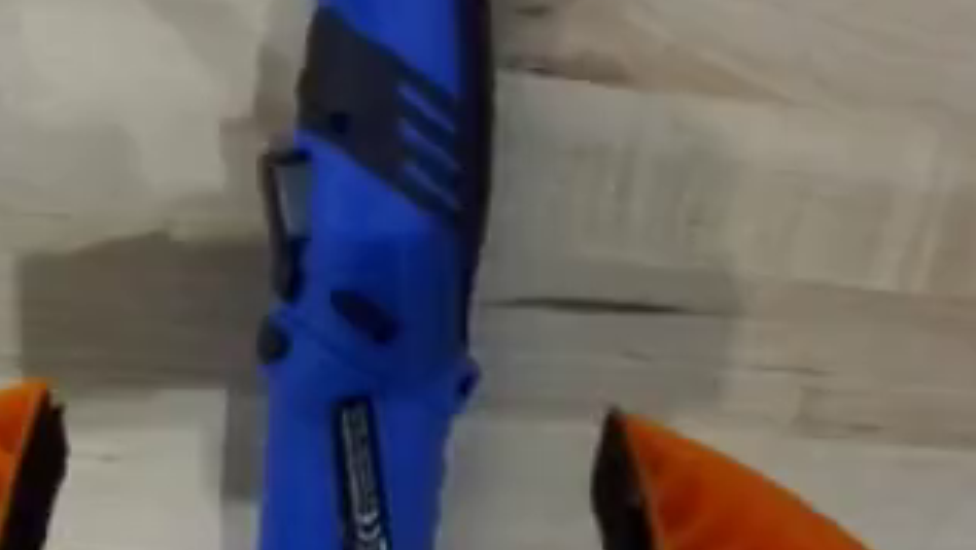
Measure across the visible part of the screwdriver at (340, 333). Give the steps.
Actual size ~ 5.0 cm
Edge pixels: (264, 331), (467, 338)
Size in pixels = sqrt((467 - 264)**2 + (338 - 331)**2) = 203 px
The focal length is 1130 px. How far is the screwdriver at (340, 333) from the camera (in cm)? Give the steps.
Depth = focal length * actual size / size in pixels = 1130 * 5.0 / 203 = 27.8 cm
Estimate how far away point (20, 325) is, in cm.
29.7
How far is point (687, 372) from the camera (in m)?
0.328
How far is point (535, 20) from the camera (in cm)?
29.3
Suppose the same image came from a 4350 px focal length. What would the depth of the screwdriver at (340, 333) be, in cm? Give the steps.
Depth = focal length * actual size / size in pixels = 4350 * 5.0 / 203 = 107.1 cm
